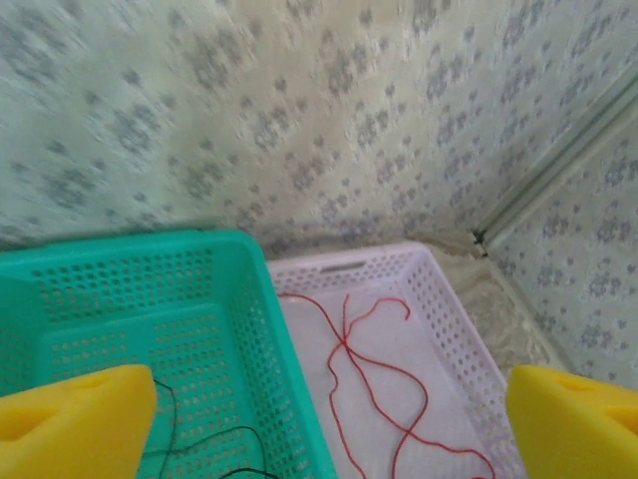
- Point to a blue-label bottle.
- This photo doesn't show any blue-label bottle.
- Give a pixel on the lilac basket, and its distance along the optical axis in m.
- x=449, y=319, 0.514 meters
